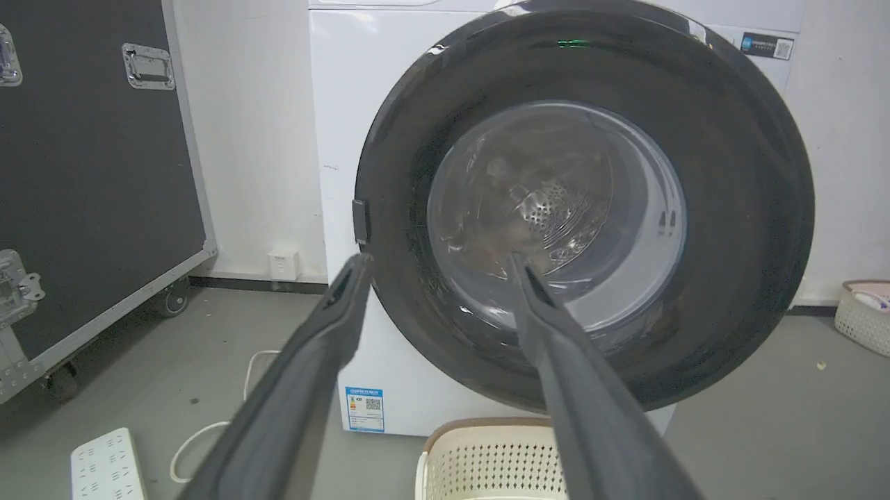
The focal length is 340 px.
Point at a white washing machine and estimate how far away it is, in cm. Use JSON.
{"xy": [564, 130], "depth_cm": 43.8}
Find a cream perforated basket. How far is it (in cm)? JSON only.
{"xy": [489, 457], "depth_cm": 55.9}
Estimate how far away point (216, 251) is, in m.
1.093
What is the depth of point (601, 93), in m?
0.388
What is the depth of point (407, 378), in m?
0.586
